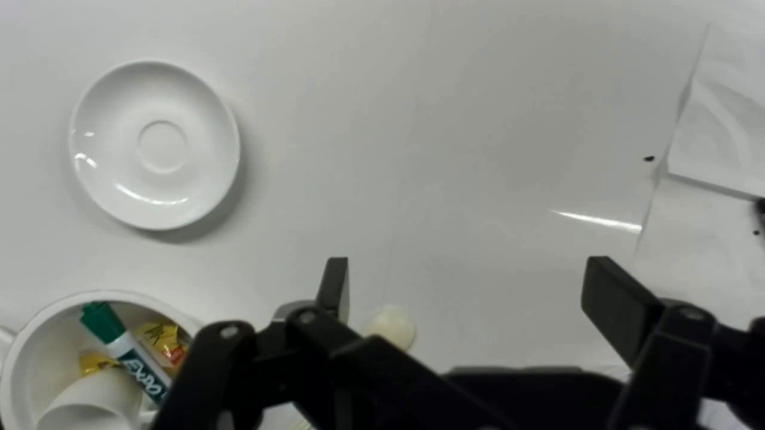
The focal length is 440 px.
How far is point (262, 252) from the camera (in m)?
0.349
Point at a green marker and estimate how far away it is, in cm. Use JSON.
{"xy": [132, 355], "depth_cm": 31.5}
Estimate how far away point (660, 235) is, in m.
0.347
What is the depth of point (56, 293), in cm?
34.9
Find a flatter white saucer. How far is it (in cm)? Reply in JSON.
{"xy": [159, 147], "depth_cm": 33.6}
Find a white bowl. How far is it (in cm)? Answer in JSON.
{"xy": [44, 353], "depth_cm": 30.6}
